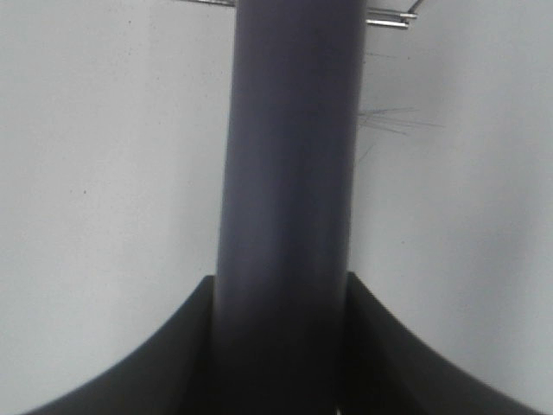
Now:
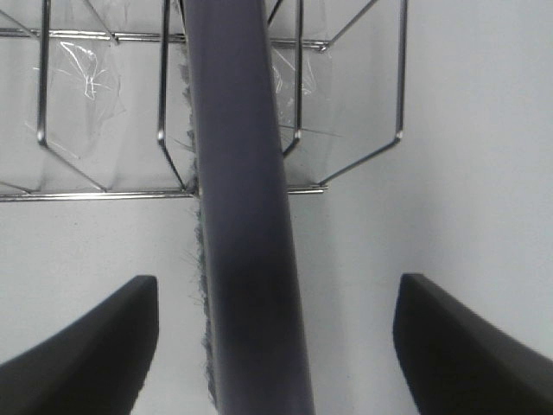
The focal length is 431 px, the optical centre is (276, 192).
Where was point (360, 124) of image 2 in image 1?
out of view
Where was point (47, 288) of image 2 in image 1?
[91, 89]
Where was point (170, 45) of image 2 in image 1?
out of view
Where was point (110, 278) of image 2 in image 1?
[158, 90]
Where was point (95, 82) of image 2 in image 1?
out of view
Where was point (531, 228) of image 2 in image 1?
out of view
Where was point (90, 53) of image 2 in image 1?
out of view
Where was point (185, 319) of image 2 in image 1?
hidden
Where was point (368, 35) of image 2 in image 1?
out of view
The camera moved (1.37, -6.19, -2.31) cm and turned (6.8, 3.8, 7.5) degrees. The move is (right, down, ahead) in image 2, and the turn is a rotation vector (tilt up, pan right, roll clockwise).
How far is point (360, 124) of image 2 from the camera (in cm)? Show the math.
Same point in image 1: out of view, so can't triangulate
Depth ≈ 25.9 cm
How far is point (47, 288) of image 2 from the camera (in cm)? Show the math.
Same point in image 1: (91, 89)
Lens distortion: small
Corrected for the turn = (91, 89) rotated by (-6.8, -3.8, -7.5) degrees = (51, 166)
Shift in y = 166 - 288 = -122 px
Pixels from centre = 166 - 192 = -26 px
Depth = (focal length · move down - pixels from centre · move ahead) / shift = (431 · (-6.19) - (-26) · (-2.31)) / (-122) = (-2667.89 - 60.06) / (-122) = -2727.95 / (-122) = 22.4 cm
